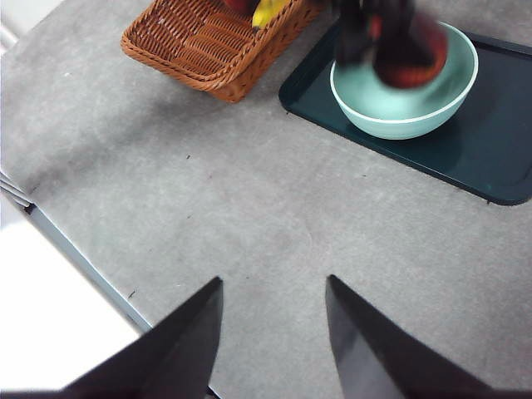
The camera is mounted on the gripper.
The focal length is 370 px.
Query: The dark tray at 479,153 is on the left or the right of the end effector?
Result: Right, no doubt.
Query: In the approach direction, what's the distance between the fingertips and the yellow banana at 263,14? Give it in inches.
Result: Close to 14.4 inches.
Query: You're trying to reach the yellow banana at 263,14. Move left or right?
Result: Pretty sure it's left.
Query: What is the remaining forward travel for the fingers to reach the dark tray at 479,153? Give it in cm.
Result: 21.3 centimeters from the fingertips.
